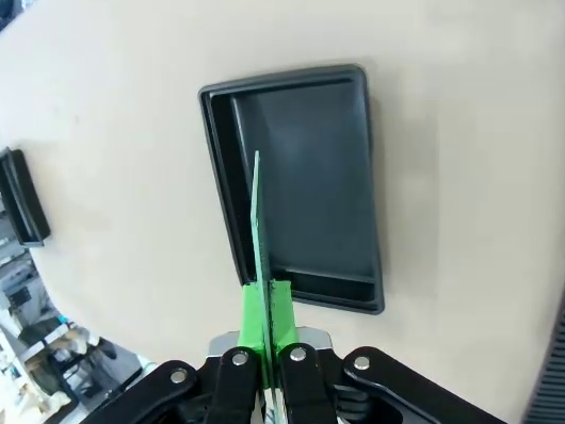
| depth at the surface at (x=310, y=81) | 25.3 centimeters. |
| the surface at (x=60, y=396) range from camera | 227.4 centimeters. |
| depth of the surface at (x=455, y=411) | 7.9 centimeters. |
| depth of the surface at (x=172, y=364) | 10.4 centimeters. |
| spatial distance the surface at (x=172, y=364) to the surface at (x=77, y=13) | 44.5 centimeters. |
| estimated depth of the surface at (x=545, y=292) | 24.6 centimeters. |
